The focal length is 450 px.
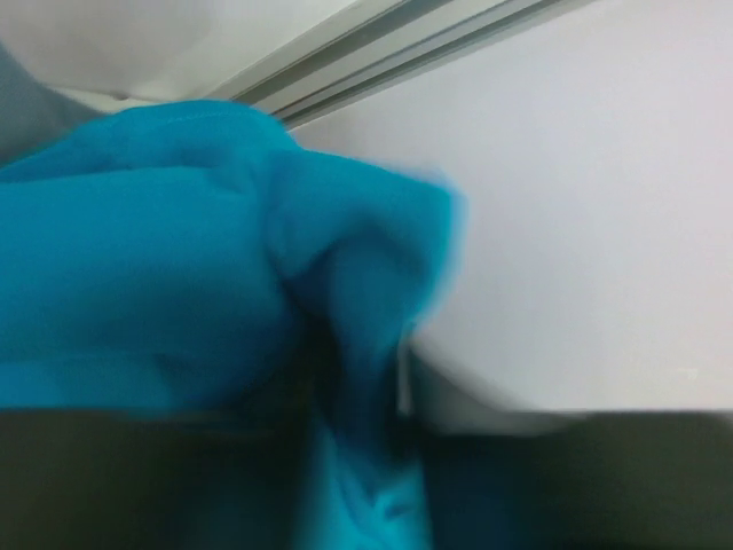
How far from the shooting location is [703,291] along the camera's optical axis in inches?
6.09

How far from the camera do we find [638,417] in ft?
0.11

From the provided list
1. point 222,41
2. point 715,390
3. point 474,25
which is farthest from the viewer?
point 222,41

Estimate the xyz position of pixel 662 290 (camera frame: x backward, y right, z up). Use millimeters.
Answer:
(-163, 112, -6)

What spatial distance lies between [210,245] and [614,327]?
0.508ft

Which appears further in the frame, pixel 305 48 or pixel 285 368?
pixel 305 48

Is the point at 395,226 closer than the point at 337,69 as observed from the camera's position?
Yes

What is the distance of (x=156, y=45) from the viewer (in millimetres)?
196

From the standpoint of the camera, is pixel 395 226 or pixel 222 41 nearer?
pixel 395 226

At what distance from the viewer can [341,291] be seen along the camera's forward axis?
0.11 meters

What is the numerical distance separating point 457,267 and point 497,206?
1.36 inches

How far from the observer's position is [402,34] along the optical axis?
0.632 feet

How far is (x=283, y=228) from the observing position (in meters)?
0.11

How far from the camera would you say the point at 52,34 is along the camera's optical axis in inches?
6.71

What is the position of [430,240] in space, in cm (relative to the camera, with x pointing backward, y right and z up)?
(-10.6, 1.6, 0.8)

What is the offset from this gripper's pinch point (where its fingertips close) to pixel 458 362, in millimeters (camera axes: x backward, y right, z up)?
(-72, 49, -24)

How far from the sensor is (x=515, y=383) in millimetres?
203

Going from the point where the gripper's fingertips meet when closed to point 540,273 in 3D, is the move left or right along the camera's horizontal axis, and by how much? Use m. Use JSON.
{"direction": "right", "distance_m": 0.077}

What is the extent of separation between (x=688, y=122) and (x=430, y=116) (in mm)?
101

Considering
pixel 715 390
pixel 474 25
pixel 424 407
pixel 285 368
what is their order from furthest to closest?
pixel 474 25 → pixel 715 390 → pixel 285 368 → pixel 424 407

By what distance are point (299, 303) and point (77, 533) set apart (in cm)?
8.6

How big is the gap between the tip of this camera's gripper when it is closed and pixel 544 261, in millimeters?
91

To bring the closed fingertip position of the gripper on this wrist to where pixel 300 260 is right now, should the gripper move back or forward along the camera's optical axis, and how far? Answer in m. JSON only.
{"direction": "back", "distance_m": 0.039}

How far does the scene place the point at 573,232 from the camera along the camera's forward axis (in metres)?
0.18

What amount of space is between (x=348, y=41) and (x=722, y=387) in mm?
204

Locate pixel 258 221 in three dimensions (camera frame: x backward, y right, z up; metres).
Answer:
(-0.114, -0.026, 0.013)

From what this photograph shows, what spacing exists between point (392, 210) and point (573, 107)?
0.361ft
